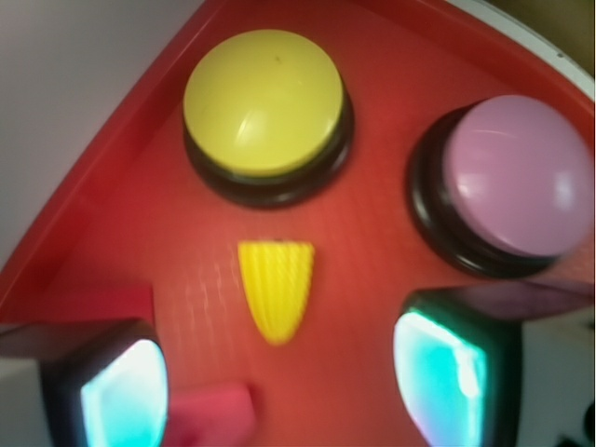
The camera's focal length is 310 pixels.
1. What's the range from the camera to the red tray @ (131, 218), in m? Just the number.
0.161
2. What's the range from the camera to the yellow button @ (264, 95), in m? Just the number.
0.130
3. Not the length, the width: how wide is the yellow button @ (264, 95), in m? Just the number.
0.070
